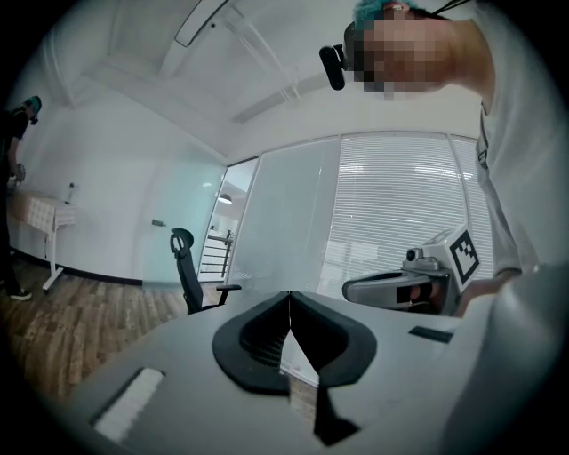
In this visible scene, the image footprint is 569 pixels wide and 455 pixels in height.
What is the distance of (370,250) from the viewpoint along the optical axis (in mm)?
871

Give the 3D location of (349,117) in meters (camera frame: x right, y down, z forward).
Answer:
(0.702, -1.208, 1.159)

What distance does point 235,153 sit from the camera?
7.225ft

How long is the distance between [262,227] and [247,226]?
0.820 ft

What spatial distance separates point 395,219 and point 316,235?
619mm

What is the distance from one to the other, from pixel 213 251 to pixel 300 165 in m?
2.34

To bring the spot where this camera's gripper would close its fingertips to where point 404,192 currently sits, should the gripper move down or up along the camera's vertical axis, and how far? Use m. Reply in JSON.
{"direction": "up", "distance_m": 0.316}

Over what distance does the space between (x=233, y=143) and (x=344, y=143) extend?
7.268 feet

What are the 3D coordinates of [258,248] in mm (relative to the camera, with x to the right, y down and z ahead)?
(-301, 233, 1414)

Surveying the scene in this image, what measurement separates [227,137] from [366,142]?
2.47 m

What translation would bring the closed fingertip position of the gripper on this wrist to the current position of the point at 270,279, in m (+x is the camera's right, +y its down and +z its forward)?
(-0.159, 0.459, 1.137)

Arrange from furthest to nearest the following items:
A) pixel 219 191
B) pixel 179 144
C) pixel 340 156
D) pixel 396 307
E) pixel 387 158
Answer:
pixel 219 191, pixel 179 144, pixel 340 156, pixel 387 158, pixel 396 307

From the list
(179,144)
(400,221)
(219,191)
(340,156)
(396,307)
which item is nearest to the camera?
(396,307)

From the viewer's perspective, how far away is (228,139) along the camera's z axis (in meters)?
2.26

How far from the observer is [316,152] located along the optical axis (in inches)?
51.51

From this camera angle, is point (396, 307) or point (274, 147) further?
point (274, 147)

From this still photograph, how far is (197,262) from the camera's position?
2.06m

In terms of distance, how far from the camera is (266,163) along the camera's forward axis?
1689 mm

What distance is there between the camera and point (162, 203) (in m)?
1.50

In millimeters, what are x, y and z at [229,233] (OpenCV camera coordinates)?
(-1190, 137, 2704)

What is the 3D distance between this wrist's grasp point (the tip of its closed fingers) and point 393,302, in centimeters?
12.0

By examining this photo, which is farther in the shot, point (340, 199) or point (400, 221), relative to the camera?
point (340, 199)

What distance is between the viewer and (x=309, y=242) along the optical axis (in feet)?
3.71

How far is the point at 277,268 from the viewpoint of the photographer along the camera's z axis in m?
1.23

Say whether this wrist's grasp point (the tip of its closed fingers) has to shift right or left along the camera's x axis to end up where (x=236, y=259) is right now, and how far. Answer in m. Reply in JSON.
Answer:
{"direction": "left", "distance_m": 0.609}

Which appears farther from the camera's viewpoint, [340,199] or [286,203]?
[286,203]

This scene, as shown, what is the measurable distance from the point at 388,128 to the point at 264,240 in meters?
1.69
